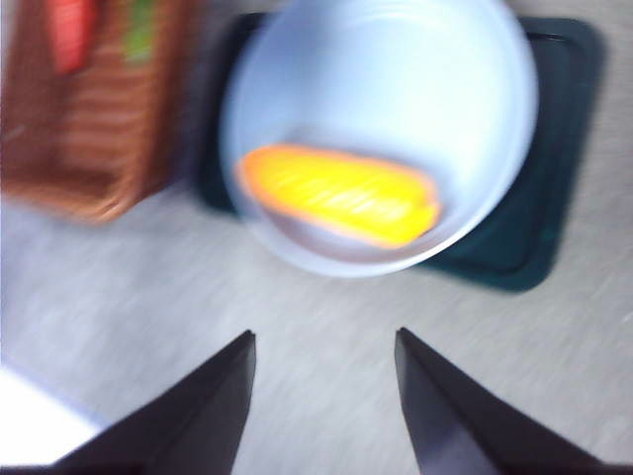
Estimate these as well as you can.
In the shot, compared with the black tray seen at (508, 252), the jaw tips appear lower.
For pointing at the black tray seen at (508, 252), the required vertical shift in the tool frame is down.
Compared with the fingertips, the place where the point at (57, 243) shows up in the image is higher.
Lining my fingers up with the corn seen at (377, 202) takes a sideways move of 3 cm to the right.
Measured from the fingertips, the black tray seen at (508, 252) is 18 cm away.
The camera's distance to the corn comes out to 25 cm.
